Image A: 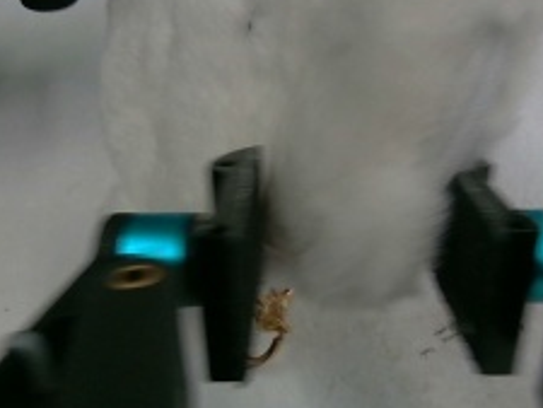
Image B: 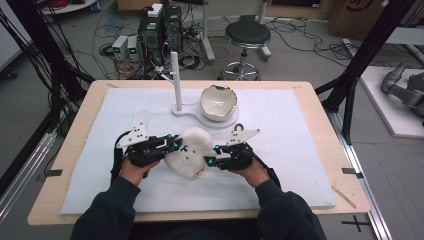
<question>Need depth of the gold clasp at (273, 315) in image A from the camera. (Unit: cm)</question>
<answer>16.6</answer>
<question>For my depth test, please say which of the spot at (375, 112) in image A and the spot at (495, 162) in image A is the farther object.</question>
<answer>spot at (495, 162) in image A</answer>
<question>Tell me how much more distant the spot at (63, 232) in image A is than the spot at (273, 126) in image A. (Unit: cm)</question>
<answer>11.2</answer>
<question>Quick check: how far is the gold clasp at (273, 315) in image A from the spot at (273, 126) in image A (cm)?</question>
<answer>8.0</answer>
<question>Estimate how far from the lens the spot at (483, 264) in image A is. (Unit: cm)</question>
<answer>8.4</answer>
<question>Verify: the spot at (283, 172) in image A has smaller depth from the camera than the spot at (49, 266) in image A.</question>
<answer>Yep</answer>
